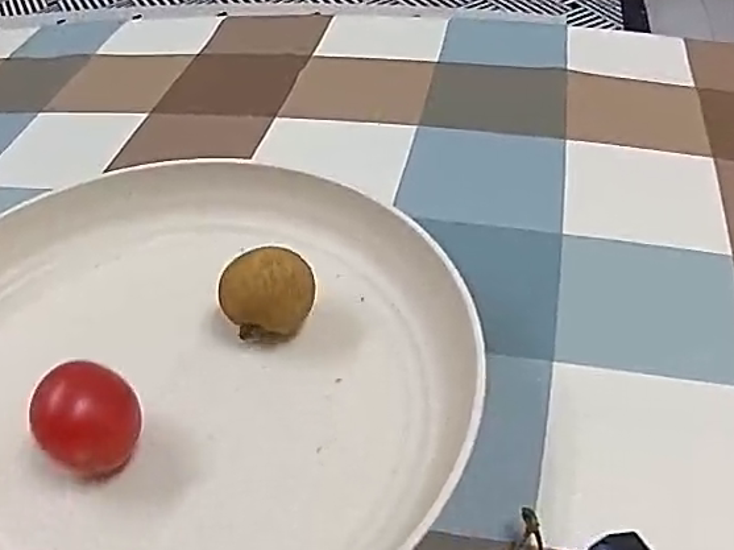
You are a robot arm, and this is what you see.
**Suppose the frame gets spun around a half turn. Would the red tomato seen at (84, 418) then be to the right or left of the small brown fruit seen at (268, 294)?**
right

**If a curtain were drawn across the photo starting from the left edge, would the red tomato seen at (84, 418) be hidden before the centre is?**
yes

